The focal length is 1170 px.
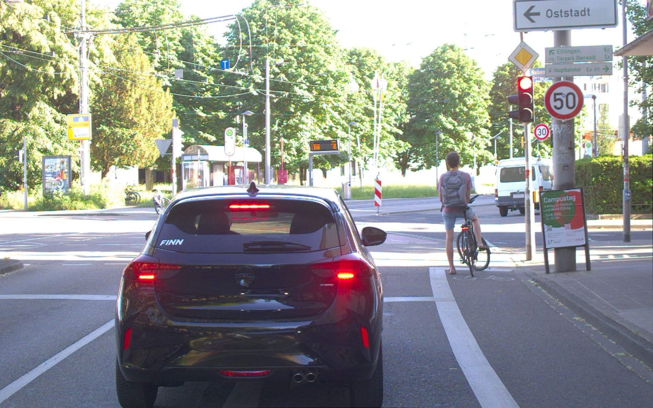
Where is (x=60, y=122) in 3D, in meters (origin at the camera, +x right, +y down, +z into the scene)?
(-13.65, -3.94, 60.18)

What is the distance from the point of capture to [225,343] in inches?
273

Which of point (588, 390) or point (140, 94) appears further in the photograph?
point (140, 94)

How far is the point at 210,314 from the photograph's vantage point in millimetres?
6959

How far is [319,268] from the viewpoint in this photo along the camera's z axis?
7020 millimetres

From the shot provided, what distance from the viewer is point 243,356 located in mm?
6891

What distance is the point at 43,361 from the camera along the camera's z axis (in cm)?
959

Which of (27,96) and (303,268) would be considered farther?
(27,96)

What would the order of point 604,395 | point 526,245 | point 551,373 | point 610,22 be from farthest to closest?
point 526,245 → point 610,22 → point 551,373 → point 604,395

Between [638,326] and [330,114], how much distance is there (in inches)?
2721

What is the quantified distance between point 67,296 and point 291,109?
6189 cm

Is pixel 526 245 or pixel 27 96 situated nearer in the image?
pixel 526 245

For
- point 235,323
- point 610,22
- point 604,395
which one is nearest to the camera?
point 235,323

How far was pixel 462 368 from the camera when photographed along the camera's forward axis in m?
9.39

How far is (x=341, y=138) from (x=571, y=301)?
63.6 metres

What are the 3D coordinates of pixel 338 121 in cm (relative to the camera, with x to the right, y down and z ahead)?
(97, -529, 7957)

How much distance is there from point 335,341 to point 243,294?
625 mm

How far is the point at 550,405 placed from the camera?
7.85m

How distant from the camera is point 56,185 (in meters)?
56.3

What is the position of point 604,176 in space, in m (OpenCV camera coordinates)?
(8.83, -0.72, 36.67)

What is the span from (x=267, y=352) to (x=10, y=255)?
15.9 m

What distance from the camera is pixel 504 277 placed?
17349 millimetres

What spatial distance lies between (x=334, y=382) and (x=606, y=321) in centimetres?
516
